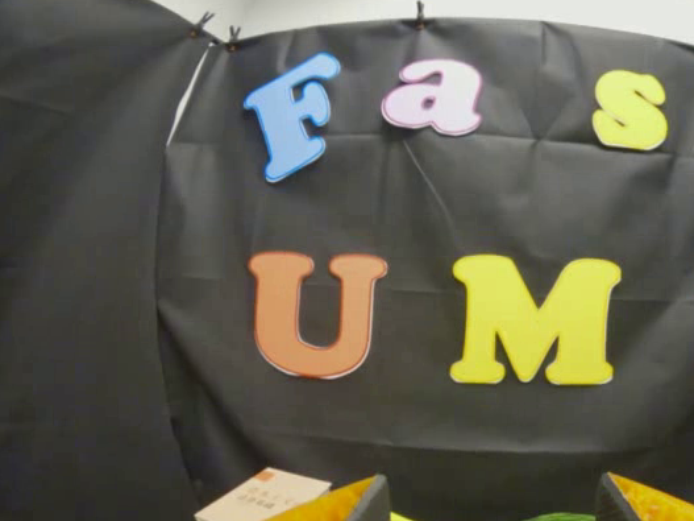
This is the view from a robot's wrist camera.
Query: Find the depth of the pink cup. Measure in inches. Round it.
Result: Can't see any pink cup.
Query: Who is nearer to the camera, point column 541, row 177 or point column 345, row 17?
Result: point column 541, row 177
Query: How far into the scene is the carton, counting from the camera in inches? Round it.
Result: 30
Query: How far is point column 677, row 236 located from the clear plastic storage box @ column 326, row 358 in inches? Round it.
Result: Can't see any clear plastic storage box.
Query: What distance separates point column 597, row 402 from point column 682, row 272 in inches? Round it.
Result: 17
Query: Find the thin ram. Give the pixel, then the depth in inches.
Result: Thin ram not found.
